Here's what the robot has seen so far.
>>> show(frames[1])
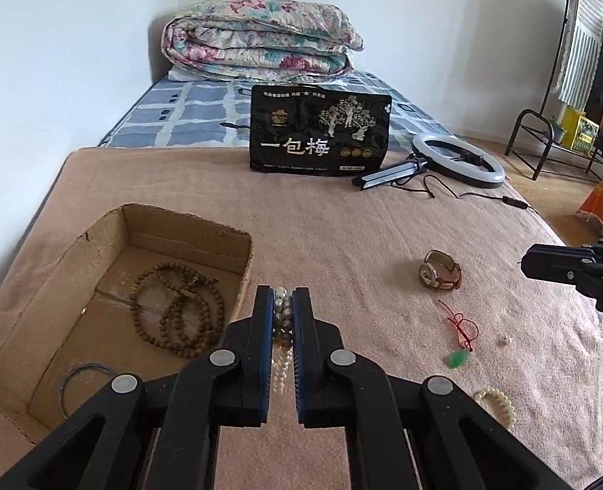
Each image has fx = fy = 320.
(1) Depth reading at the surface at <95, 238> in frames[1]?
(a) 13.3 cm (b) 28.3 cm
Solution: (b)
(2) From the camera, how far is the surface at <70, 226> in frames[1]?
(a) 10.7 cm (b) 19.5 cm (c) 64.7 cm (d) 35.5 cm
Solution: (d)
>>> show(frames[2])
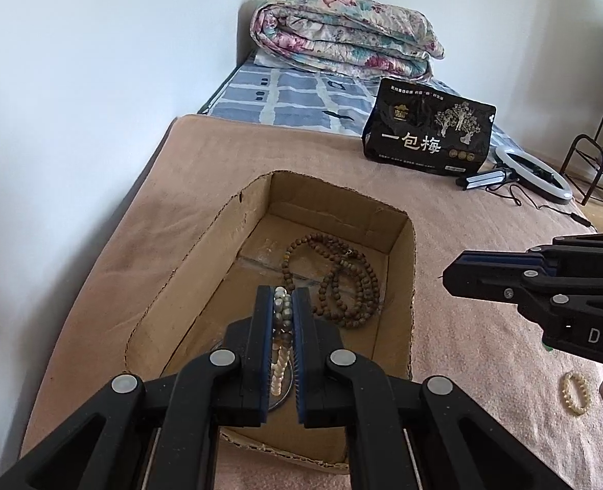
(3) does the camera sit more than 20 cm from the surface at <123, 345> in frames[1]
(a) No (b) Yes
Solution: (b)
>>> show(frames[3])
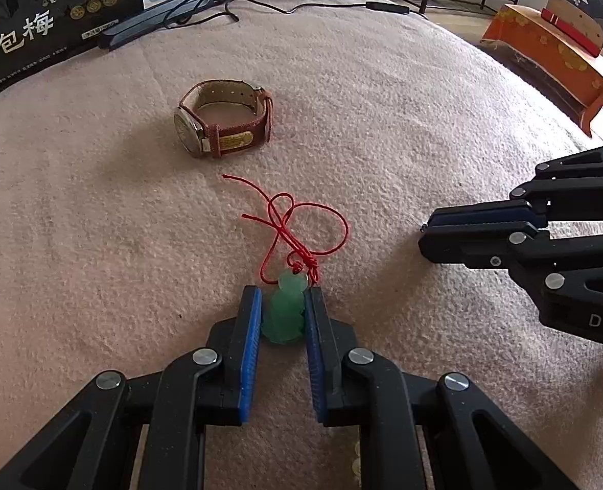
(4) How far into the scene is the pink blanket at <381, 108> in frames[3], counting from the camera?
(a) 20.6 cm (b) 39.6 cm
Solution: (a)
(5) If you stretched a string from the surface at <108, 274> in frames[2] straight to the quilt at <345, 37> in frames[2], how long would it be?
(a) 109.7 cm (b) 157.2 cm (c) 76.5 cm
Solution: (a)
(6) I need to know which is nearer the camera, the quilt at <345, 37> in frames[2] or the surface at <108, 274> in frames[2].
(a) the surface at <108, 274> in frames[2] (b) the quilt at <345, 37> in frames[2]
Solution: (a)
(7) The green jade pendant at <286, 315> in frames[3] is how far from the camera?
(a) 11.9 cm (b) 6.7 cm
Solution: (a)
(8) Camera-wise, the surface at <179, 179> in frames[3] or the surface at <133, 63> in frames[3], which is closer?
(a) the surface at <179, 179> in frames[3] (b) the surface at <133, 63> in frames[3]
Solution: (a)
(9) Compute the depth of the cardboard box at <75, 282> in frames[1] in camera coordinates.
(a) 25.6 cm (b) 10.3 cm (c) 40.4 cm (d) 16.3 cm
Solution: (a)
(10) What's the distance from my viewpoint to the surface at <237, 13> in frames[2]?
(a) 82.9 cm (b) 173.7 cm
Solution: (a)
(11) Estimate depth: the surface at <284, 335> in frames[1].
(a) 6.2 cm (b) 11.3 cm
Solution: (b)
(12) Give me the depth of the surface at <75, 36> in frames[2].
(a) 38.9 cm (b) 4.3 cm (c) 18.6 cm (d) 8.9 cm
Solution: (c)
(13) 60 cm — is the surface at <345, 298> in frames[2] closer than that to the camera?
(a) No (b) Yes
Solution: (b)
